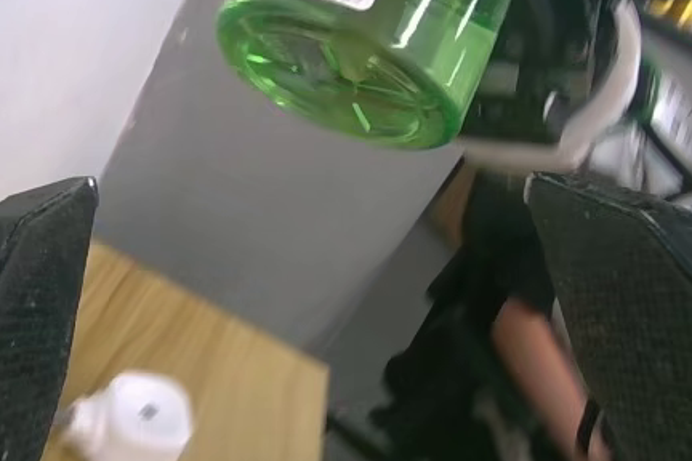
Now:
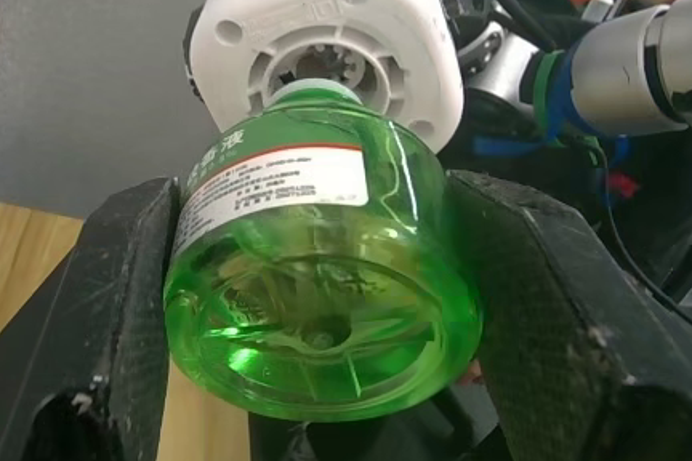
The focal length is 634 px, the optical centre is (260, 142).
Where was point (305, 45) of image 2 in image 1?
moved
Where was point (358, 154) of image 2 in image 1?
moved
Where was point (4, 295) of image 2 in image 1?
[89, 335]
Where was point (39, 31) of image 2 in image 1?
[184, 97]
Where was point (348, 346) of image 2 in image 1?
moved
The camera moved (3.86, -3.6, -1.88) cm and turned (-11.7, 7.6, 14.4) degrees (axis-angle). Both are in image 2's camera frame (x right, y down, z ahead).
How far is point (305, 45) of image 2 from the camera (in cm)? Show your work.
Match in image 1: it moved, so can't triangulate
Estimated depth ~ 12.5 cm
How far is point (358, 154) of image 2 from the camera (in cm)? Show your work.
Match in image 1: it moved, so can't triangulate
Estimated depth ~ 8.7 cm
